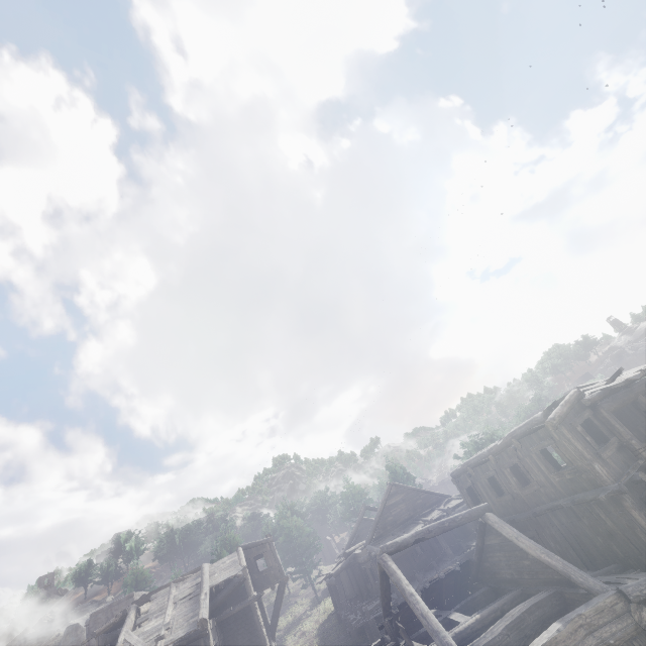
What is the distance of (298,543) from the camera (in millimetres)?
39094

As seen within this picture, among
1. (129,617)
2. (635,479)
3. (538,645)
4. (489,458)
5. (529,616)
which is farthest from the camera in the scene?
(129,617)

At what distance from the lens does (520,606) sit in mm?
10641

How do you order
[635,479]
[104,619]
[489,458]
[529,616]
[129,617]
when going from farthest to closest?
[104,619] > [129,617] > [489,458] > [635,479] > [529,616]

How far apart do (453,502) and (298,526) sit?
72.2 ft

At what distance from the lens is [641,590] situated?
28.9ft

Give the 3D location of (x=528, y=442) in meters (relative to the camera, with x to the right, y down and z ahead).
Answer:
(8.78, 5.11, 13.81)

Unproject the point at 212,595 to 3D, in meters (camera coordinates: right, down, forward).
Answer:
(-7.46, 18.36, 21.80)

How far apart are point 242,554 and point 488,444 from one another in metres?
23.2

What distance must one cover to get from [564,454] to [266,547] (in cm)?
2123

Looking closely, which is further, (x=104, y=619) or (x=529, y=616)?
(x=104, y=619)

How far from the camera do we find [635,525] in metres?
10.7

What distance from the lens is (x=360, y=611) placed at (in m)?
21.8

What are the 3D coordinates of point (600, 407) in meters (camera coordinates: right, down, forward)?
(11.09, 3.37, 12.93)

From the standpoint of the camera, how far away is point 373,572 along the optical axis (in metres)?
23.8

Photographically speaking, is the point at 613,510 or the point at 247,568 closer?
the point at 613,510

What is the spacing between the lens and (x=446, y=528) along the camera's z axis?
13445mm

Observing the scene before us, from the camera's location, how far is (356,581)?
28328 mm

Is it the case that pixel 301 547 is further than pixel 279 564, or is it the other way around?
pixel 301 547

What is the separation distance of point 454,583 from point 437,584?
1225mm

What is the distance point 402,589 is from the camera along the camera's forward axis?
36.4ft

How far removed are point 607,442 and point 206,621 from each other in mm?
21059

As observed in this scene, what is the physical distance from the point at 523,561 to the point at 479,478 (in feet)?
17.6
